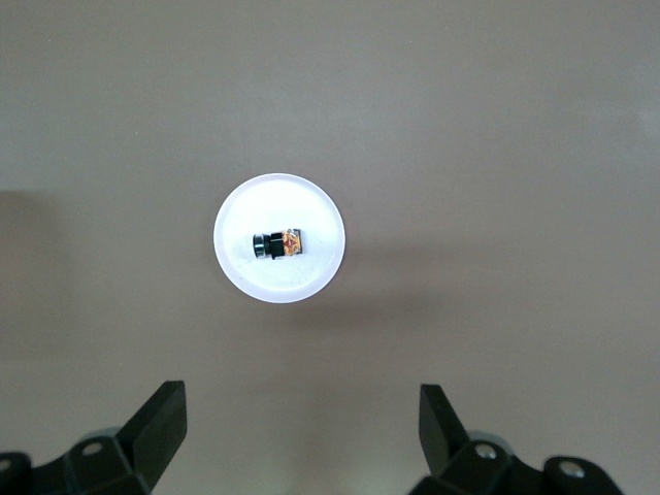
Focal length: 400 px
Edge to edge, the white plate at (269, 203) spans 0.185 meters.
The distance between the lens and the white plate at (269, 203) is 0.573 meters.
